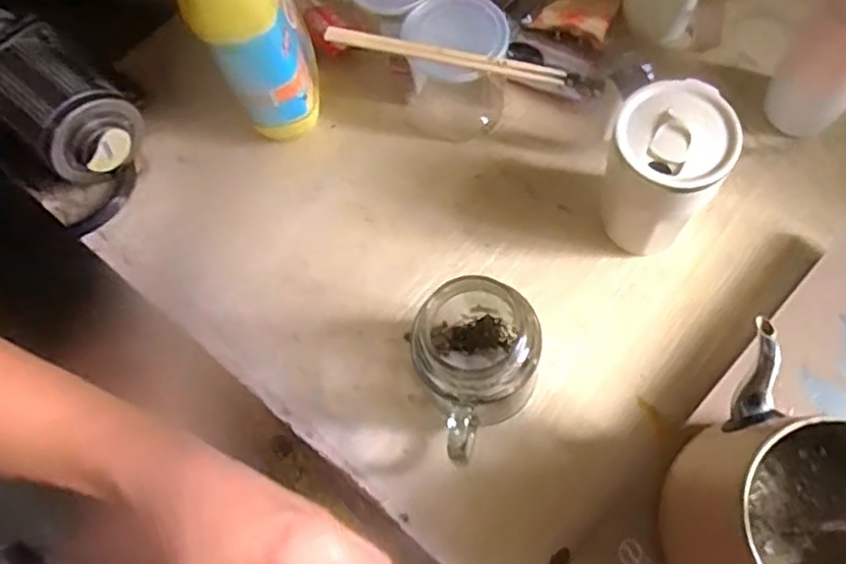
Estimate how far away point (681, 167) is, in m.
0.497
